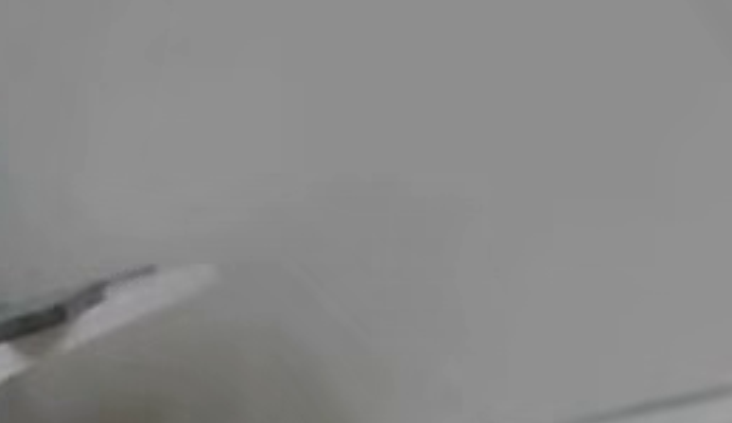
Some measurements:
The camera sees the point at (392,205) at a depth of 30.7 in.
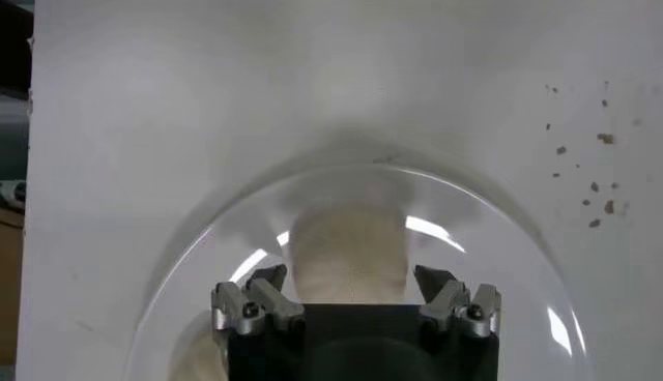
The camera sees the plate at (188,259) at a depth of 8.9 in.
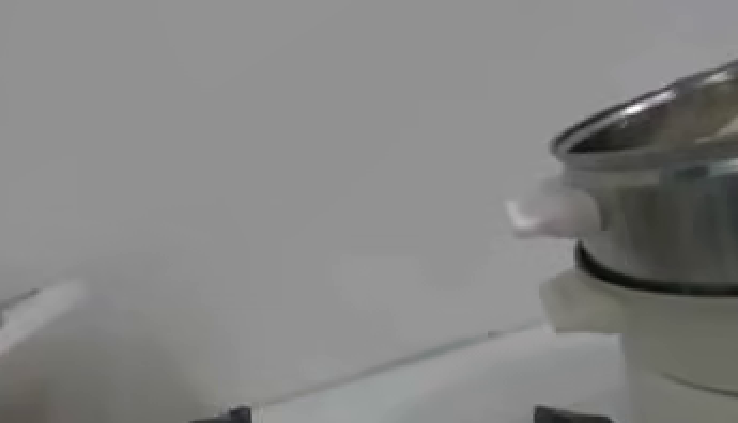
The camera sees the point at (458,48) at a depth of 28.5 in.
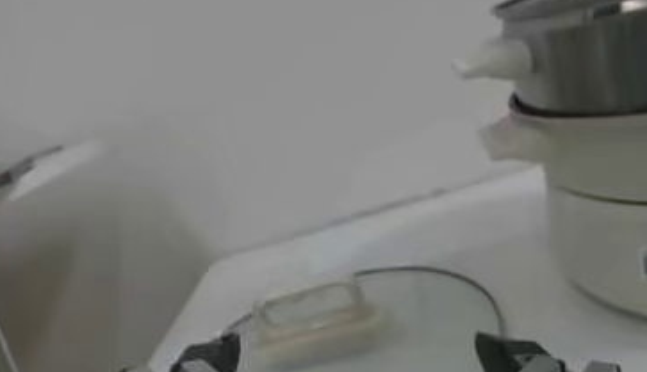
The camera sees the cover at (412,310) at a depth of 19.7 in.
